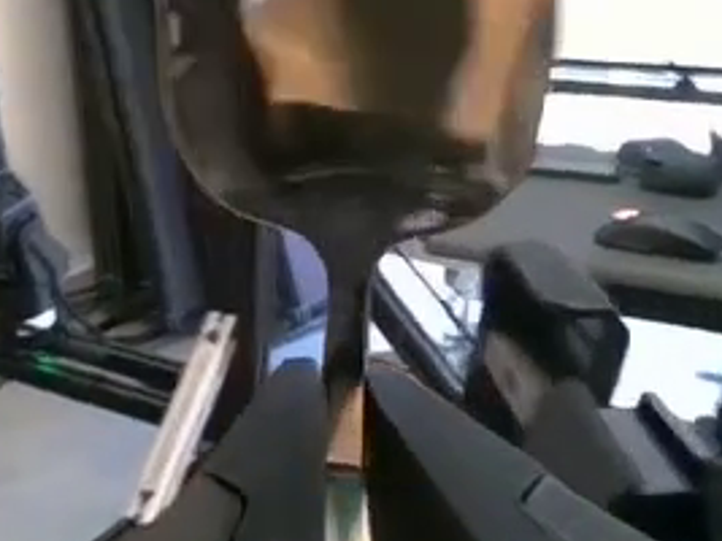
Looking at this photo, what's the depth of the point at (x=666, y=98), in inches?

I'd estimate 122.2 inches.

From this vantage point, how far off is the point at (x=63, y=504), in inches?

Its depth is about 76.6 inches.

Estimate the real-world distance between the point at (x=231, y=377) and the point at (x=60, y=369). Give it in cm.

My estimate is 19.0 centimeters.

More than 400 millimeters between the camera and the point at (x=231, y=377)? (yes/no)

yes

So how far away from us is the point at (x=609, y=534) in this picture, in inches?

The depth is 2.6 inches.

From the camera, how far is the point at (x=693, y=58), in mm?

Looks like 3045 millimeters.

